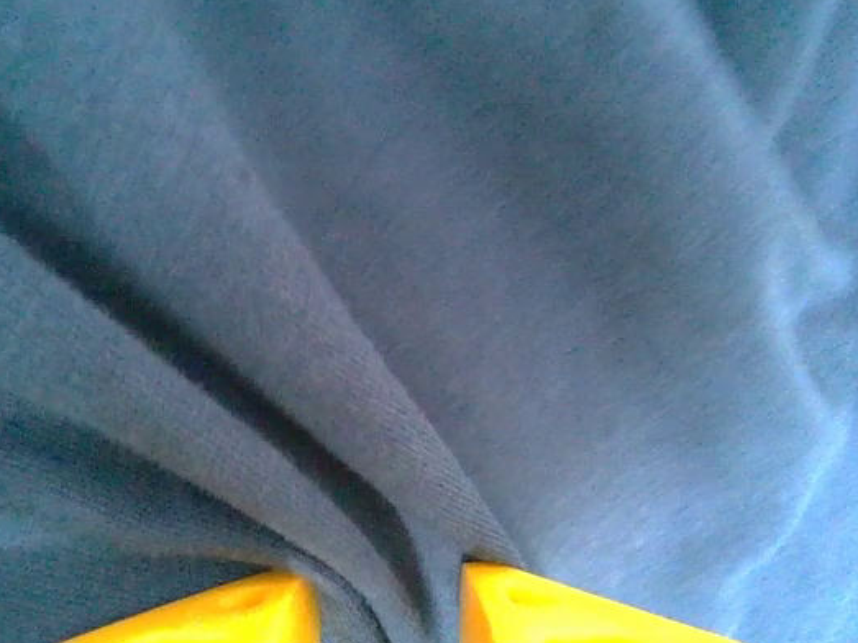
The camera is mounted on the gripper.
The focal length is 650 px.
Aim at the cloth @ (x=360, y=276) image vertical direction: Up.
